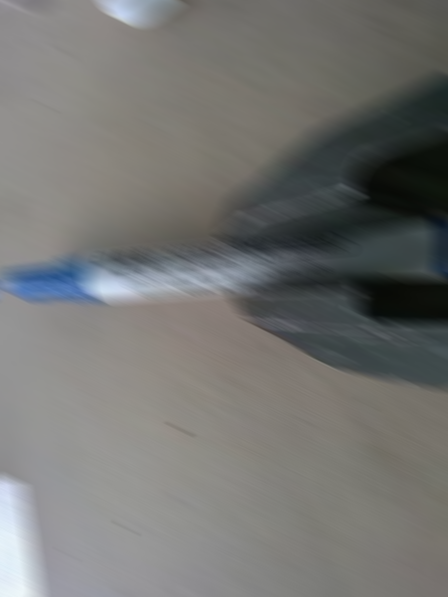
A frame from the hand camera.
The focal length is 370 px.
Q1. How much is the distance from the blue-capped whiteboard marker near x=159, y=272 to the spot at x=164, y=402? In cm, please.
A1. 4.4 centimetres

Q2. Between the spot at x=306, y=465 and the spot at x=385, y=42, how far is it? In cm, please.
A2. 10.9 centimetres

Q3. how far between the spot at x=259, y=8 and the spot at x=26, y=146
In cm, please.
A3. 10.5 centimetres

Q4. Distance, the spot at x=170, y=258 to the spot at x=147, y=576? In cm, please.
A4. 10.7 centimetres

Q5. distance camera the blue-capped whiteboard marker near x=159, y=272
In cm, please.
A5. 10.2 centimetres

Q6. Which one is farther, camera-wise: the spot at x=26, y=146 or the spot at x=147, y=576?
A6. the spot at x=26, y=146

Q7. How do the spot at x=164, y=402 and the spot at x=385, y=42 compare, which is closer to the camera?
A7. the spot at x=385, y=42

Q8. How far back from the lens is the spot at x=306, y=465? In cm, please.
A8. 9.7 centimetres

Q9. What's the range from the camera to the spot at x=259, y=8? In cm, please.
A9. 10.4 centimetres

